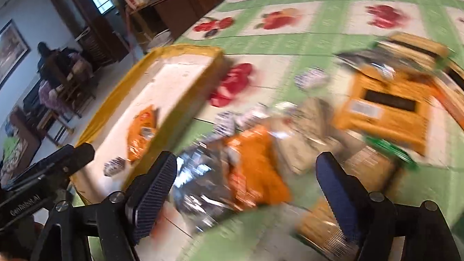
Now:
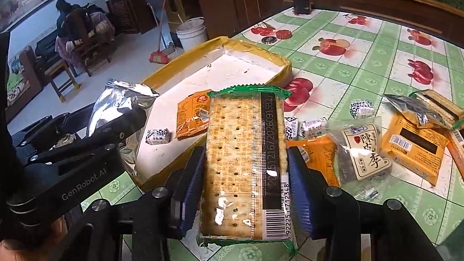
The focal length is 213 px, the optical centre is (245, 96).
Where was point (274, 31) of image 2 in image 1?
[217, 23]
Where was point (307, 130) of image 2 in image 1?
[242, 123]
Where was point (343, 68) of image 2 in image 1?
[290, 39]
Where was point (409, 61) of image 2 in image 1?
[367, 8]
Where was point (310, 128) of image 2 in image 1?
[244, 120]
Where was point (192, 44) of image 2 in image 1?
hidden
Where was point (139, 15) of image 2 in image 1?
[111, 45]
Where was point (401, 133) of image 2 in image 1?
[363, 97]
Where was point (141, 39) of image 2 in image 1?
[119, 67]
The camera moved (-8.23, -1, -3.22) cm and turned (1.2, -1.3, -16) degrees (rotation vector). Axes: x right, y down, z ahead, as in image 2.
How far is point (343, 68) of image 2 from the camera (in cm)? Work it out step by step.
Match in image 1: (290, 39)
Lens distortion: too large to triangulate
Depth ≈ 36.1 cm
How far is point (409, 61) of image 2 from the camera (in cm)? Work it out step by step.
Match in image 1: (367, 8)
Lens distortion: too large to triangulate
Depth ≈ 34.4 cm
